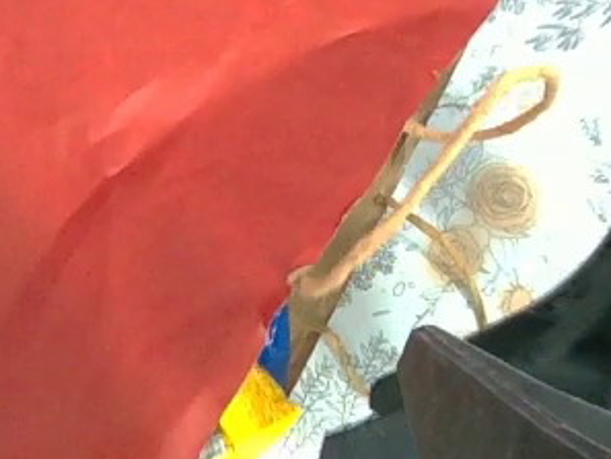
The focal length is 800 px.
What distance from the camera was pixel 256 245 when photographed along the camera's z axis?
0.246 meters

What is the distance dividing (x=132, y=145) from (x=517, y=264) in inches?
8.86

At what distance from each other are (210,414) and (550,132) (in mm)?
284

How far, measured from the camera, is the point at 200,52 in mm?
287

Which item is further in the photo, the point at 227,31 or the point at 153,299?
the point at 227,31

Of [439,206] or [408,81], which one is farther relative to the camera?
[439,206]

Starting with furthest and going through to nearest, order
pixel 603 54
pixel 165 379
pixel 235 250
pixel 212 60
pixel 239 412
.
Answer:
pixel 603 54, pixel 239 412, pixel 212 60, pixel 235 250, pixel 165 379

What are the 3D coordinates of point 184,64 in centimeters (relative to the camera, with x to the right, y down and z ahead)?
(-4.4, -5.9, 28.4)

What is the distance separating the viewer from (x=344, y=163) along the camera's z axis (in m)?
0.264

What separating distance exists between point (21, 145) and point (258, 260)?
9.6 cm

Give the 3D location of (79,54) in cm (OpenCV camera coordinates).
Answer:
(-8.2, -6.3, 28.1)

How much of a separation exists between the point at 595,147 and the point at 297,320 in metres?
0.183

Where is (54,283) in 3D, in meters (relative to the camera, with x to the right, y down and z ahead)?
(-0.080, 0.017, 0.247)

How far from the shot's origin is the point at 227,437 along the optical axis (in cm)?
31.0

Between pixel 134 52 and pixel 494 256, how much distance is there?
8.64 inches

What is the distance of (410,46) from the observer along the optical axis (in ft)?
0.972

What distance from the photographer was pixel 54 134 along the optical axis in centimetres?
27.0

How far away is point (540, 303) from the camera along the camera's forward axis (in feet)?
0.974

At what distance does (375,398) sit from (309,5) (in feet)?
0.516

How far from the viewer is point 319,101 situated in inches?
11.09

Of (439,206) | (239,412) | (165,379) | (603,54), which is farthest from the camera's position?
(603,54)

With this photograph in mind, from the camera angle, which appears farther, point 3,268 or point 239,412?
point 239,412

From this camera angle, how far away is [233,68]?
0.286m
